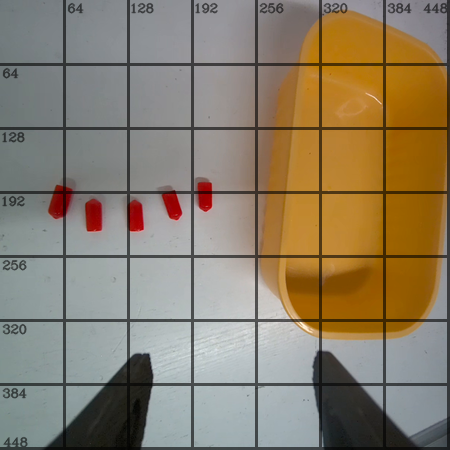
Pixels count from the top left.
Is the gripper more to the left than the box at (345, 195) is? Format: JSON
{"result": true}
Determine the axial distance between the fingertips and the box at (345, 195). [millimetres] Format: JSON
{"result_mm": 194}
